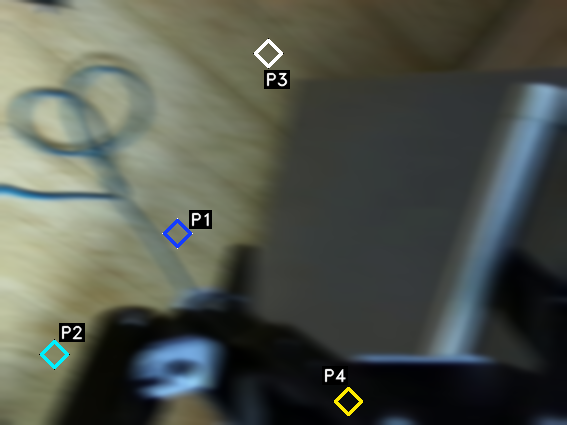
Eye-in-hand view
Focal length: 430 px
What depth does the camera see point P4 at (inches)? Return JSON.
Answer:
{"value_in": 2.9}
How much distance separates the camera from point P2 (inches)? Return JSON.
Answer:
{"value_in": 34.4}
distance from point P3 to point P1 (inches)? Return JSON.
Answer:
{"value_in": 14.8}
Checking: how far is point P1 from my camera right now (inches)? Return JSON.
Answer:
{"value_in": 33.0}
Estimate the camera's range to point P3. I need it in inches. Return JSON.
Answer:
{"value_in": 30.3}
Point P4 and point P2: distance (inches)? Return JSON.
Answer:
{"value_in": 37.9}
